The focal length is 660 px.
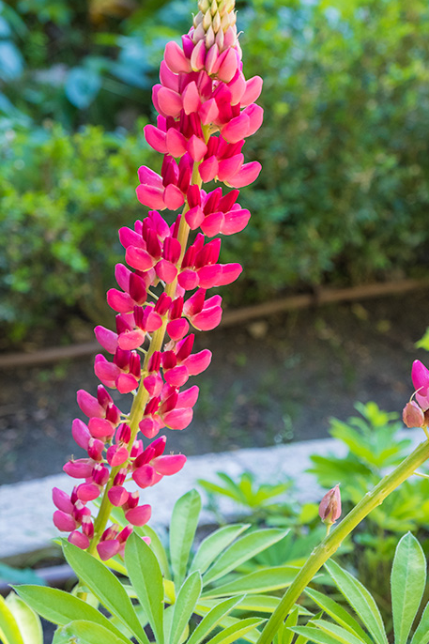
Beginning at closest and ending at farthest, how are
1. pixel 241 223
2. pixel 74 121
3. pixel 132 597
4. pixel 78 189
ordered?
pixel 241 223 < pixel 132 597 < pixel 78 189 < pixel 74 121

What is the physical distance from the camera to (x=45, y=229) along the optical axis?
8.20 feet

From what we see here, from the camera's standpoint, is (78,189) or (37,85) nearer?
(78,189)

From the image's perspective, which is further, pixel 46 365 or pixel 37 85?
pixel 37 85

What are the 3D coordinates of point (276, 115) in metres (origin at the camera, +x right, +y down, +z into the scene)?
(0.26, -0.85, 2.71)

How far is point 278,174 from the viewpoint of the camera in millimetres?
2818

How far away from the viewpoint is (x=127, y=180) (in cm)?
264

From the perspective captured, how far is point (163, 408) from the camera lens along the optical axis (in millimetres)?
702

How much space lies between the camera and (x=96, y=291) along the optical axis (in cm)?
284

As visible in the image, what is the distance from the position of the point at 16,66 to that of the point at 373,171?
104 inches

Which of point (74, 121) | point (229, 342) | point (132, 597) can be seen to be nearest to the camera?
point (132, 597)

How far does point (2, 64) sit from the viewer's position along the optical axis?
4.19 metres

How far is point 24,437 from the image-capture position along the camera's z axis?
250cm

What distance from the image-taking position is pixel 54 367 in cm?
287

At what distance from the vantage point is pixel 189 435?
8.32ft

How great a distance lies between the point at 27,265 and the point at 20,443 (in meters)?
0.70

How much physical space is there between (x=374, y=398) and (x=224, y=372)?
0.66 meters

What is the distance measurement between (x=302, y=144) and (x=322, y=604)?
2337 millimetres

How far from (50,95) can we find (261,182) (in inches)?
88.1

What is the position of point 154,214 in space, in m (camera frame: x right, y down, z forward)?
(-0.06, -0.11, 0.68)

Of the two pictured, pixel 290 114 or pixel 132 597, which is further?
pixel 290 114

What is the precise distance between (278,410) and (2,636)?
6.28 feet

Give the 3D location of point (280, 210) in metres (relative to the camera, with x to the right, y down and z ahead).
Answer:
(0.27, -0.45, 2.66)
